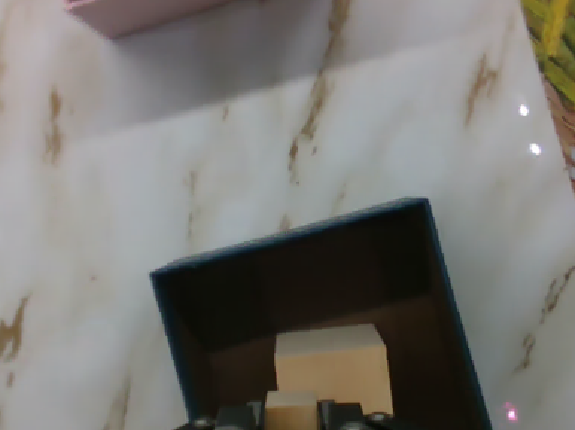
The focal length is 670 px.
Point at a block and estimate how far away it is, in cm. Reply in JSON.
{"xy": [332, 359], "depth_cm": 34.7}
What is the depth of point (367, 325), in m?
0.403
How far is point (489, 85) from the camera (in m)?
0.399
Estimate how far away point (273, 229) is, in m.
0.406
